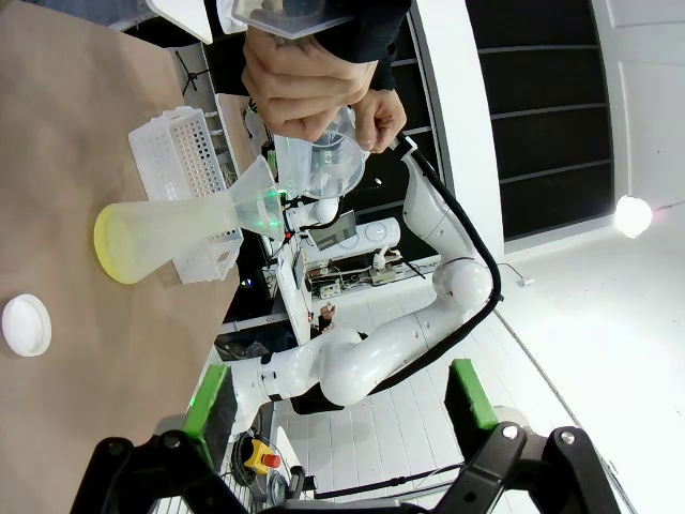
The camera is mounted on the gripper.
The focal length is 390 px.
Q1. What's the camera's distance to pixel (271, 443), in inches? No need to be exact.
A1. 43 in

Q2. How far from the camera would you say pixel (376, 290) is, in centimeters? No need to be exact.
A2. 505 cm

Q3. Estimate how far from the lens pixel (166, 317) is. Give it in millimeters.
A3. 537 mm

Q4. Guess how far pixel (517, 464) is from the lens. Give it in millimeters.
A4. 87 mm

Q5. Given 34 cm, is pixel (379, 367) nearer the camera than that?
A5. no

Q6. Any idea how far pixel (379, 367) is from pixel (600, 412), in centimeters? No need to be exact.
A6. 269 cm

